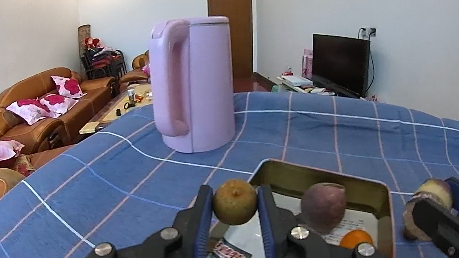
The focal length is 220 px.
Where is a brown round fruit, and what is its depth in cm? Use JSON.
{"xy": [236, 197], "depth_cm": 10.9}
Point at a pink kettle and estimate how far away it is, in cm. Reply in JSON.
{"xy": [190, 51], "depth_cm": 29.0}
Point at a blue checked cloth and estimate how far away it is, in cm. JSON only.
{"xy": [119, 186], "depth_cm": 26.5}
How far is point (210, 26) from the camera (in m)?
0.290
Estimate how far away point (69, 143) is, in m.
1.615
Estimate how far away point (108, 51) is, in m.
3.137
